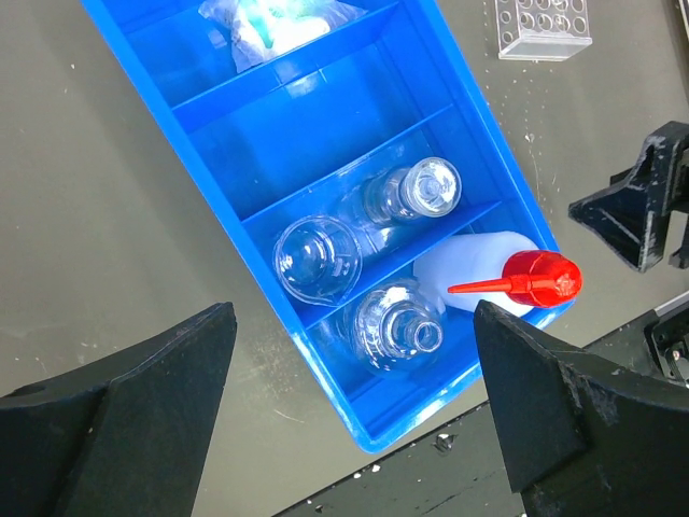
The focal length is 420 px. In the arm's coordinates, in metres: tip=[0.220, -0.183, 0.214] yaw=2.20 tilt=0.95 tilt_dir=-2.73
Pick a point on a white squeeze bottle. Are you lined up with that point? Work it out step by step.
White squeeze bottle: at (498, 268)
Where the gripper would land, going straight down: (299, 297)
Error right in the image ≈ 0.117 m
Error up in the image ≈ 0.018 m
Image right, in the arm's axes = (cos(yaw), sin(yaw)) = (cos(2.20), sin(2.20)) = (-0.589, 0.808)
Image up, in the arm's axes = (-sin(yaw), cos(yaw)) = (-0.808, -0.589)
Move = error right × image right + error up × image up = 0.117 × (-0.589, 0.808) + 0.018 × (-0.808, -0.589) = (-0.083, 0.084) m
Goal = tip + move = (0.220, -0.183) + (-0.083, 0.084) = (0.137, -0.099) m
Distance to move = √((-0.083)² + 0.084²) = 0.118 m
Lined up (within 0.02 m)? 0.118 ≥ 0.02, so no
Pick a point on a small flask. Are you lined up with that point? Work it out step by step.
Small flask: at (405, 194)
Where the gripper would land, going straight down: (299, 297)
Error right in the image ≈ 0.065 m
Error up in the image ≈ 0.066 m
Image right, in the arm's axes = (cos(yaw), sin(yaw)) = (cos(2.20), sin(2.20)) = (-0.589, 0.808)
Image up, in the arm's axes = (-sin(yaw), cos(yaw)) = (-0.808, -0.589)
Move = error right × image right + error up × image up = 0.065 × (-0.589, 0.808) + 0.066 × (-0.808, -0.589) = (-0.092, 0.014) m
Goal = tip + move = (0.220, -0.183) + (-0.092, 0.014) = (0.128, -0.169) m
Distance to move = √((-0.092)² + 0.014²) = 0.093 m
Lined up (within 0.02 m)? 0.093 ≥ 0.02, so no
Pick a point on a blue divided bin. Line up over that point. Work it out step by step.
Blue divided bin: at (273, 139)
Where the gripper would land, going straight down: (299, 297)
Error right in the image ≈ -0.012 m
Error up in the image ≈ 0.123 m
Image right, in the arm's axes = (cos(yaw), sin(yaw)) = (cos(2.20), sin(2.20)) = (-0.589, 0.808)
Image up, in the arm's axes = (-sin(yaw), cos(yaw)) = (-0.808, -0.589)
Move = error right × image right + error up × image up = -0.012 × (-0.589, 0.808) + 0.123 × (-0.808, -0.589) = (-0.092, -0.082) m
Goal = tip + move = (0.220, -0.183) + (-0.092, -0.082) = (0.128, -0.265) m
Distance to move = √((-0.092)² + (-0.082)²) = 0.123 m
Lined up already (within 0.02 m)? 0.123 ≥ 0.02, so no
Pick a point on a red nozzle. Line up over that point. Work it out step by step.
Red nozzle: at (539, 279)
Where the gripper would land, going straight down: (299, 297)
Error right in the image ≈ 0.120 m
Error up in the image ≈ 0.010 m
Image right, in the arm's axes = (cos(yaw), sin(yaw)) = (cos(2.20), sin(2.20)) = (-0.589, 0.808)
Image up, in the arm's axes = (-sin(yaw), cos(yaw)) = (-0.808, -0.589)
Move = error right × image right + error up × image up = 0.120 × (-0.589, 0.808) + 0.010 × (-0.808, -0.589) = (-0.079, 0.091) m
Goal = tip + move = (0.220, -0.183) + (-0.079, 0.091) = (0.141, -0.092) m
Distance to move = √((-0.079)² + 0.091²) = 0.121 m
Lined up already (within 0.02 m)? 0.121 ≥ 0.02, so no
